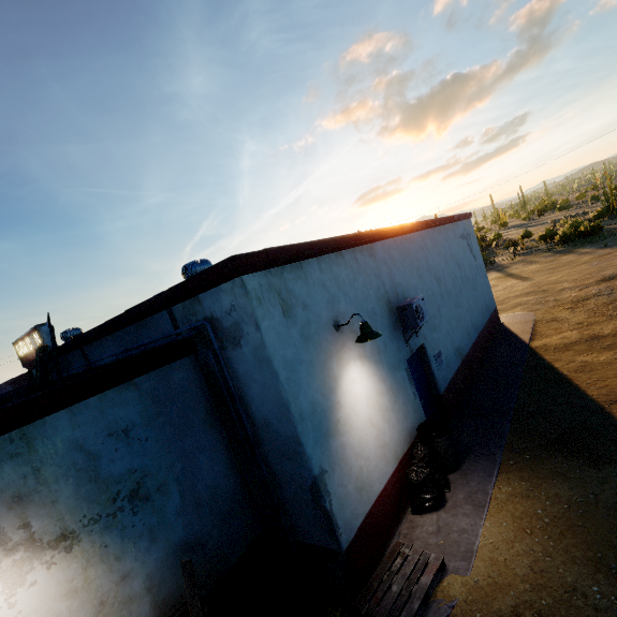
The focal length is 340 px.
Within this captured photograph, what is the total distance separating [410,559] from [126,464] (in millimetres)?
4209

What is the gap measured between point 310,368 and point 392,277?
143 inches

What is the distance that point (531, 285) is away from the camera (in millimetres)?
19893

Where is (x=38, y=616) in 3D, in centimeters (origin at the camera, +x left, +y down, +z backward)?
(275, 314, -346)

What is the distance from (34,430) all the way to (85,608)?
6.71ft

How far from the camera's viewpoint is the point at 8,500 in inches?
138

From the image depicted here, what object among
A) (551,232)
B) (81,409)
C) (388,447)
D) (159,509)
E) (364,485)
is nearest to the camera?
(81,409)

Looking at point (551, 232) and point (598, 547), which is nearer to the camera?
point (598, 547)

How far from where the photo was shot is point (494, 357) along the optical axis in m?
11.5

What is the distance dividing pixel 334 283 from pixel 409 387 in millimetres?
2971

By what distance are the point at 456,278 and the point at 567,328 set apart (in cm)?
449

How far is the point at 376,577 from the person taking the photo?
15.7 ft

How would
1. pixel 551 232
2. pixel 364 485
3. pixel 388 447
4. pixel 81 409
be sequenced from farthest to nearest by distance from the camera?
pixel 551 232, pixel 388 447, pixel 364 485, pixel 81 409

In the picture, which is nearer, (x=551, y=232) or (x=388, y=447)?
(x=388, y=447)

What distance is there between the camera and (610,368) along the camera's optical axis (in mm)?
8341

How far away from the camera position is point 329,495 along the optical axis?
4.69 metres

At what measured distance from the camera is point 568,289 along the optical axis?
16.6 meters

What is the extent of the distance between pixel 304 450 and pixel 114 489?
238 cm

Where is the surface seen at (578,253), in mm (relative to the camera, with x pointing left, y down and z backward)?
(-19950, -4018, -24960)

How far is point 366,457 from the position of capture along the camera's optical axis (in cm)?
550

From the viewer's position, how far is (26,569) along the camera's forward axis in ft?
11.4

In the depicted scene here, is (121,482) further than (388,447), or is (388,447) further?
(388,447)

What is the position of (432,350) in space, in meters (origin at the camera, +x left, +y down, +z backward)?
(-3.15, 1.06, -8.55)
